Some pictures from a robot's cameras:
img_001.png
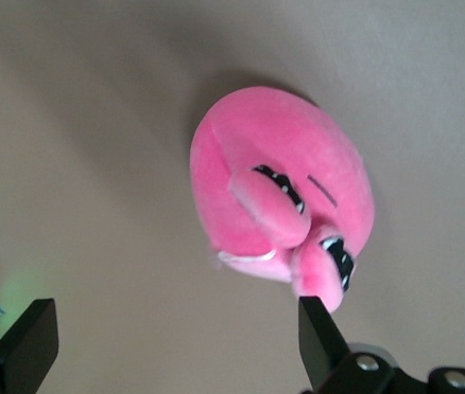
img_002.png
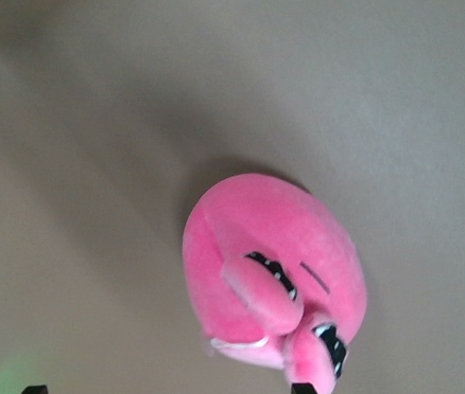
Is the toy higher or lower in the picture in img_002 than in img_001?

Lower

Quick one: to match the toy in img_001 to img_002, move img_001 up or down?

Down

